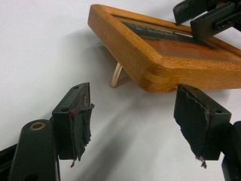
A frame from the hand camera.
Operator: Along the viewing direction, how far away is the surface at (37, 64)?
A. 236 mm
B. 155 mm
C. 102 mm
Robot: B
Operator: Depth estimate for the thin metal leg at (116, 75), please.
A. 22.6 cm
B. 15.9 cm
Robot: B
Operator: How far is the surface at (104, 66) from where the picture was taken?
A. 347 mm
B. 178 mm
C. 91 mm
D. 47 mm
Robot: B
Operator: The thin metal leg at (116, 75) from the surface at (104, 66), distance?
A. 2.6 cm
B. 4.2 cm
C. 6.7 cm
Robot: A
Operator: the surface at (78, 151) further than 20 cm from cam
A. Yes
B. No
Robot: B
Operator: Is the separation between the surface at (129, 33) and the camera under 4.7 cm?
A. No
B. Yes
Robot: A
